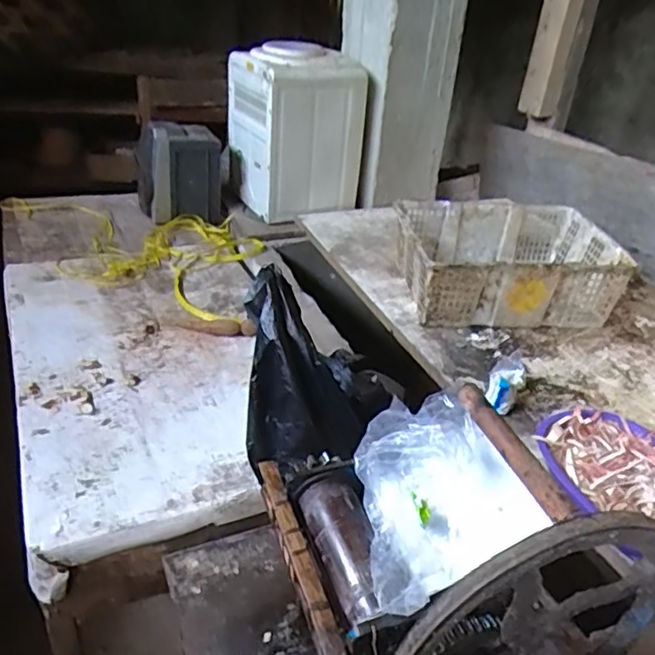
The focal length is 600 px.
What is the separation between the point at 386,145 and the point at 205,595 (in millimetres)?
1415

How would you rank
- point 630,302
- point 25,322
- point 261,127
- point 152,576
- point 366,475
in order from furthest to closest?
point 261,127 → point 630,302 → point 25,322 → point 152,576 → point 366,475

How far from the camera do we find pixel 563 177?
1810mm

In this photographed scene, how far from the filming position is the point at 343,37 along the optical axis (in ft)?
5.809

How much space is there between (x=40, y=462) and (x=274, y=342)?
41.2cm

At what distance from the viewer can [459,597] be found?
400mm

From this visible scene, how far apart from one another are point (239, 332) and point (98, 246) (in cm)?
52.5

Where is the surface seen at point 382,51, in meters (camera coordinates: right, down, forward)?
(0.157, -0.783, 1.698)

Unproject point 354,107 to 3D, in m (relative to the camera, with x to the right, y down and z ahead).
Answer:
(0.074, -0.603, 1.643)

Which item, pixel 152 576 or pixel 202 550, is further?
pixel 152 576

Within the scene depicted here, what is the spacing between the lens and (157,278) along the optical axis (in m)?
1.447

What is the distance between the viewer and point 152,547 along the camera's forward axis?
0.861 m

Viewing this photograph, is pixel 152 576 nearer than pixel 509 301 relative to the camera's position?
Yes

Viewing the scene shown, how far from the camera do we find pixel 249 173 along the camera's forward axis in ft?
5.781

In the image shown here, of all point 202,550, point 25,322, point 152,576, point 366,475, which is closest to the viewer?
point 366,475

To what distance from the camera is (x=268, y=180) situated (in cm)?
169.3

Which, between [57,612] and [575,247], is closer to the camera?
[57,612]

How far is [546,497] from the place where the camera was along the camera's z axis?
47.8cm

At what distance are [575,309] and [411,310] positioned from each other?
1.159ft

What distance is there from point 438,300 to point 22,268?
3.191 feet

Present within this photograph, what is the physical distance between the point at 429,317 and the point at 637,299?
57.8 centimetres

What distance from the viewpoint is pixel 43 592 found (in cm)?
81.1

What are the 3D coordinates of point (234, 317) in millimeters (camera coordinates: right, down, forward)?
(-206, -23, 1330)
